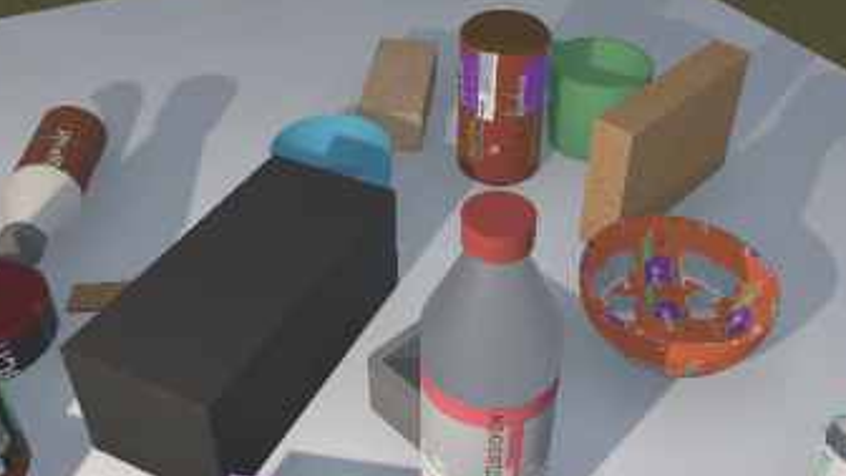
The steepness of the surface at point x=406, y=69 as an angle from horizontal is 0°.
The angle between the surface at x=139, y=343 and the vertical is 90°.
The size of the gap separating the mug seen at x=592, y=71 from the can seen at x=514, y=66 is 1.6cm.
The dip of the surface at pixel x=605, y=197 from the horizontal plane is 90°.
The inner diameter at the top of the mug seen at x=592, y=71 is 7.5cm.
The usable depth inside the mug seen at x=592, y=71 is 6.9cm.
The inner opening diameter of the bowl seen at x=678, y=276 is 11.0cm.
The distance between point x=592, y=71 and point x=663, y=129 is 16.8cm.
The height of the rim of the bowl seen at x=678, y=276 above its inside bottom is 4.3cm.
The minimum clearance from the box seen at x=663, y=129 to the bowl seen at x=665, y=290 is 1.5cm.
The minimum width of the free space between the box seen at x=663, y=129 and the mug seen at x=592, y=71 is 3.0cm.
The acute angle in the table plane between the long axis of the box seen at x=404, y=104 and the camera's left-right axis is 84°.
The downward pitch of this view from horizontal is 40°.
